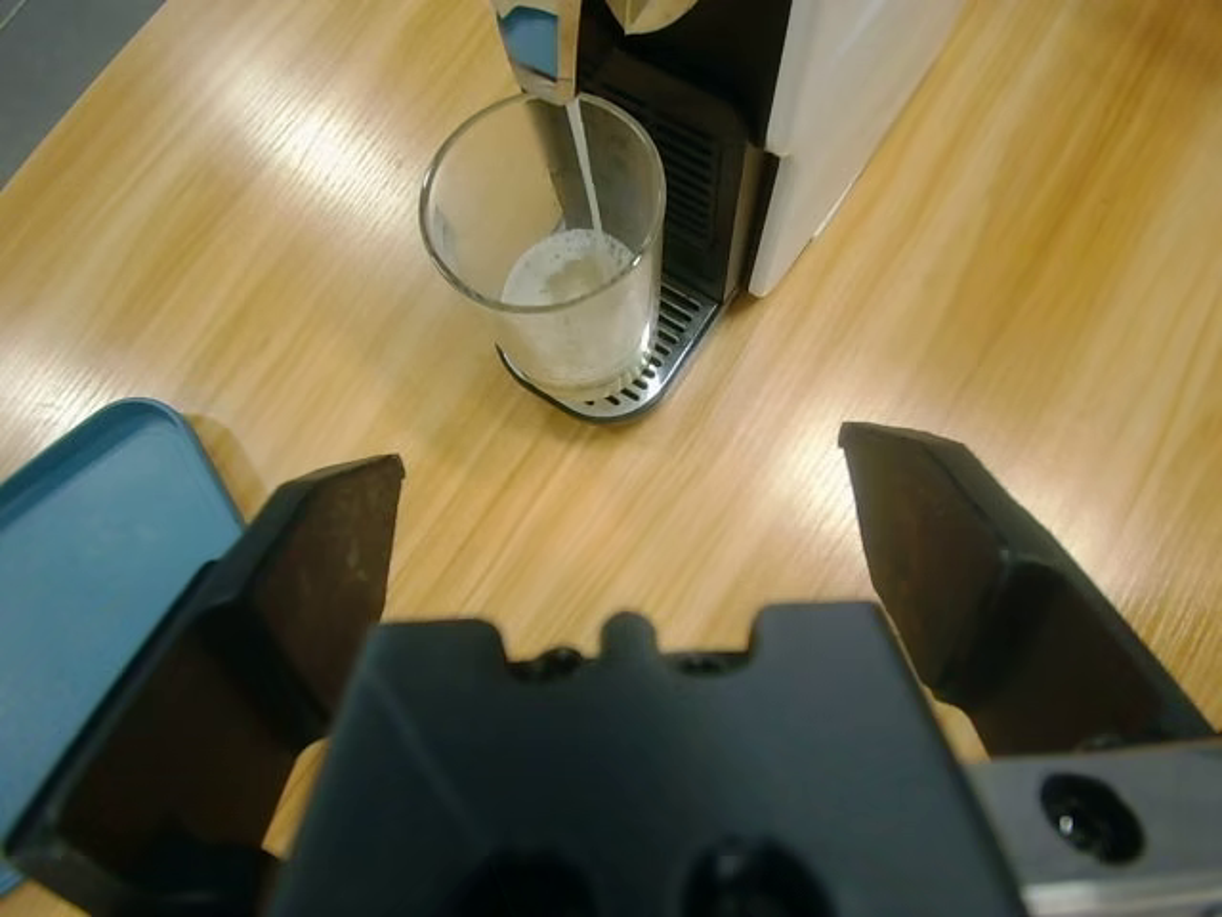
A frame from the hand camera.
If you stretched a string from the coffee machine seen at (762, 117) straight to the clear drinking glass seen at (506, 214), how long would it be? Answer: 0.105 m
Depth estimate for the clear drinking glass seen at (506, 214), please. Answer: 0.214 m
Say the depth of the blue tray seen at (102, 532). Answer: 0.272 m
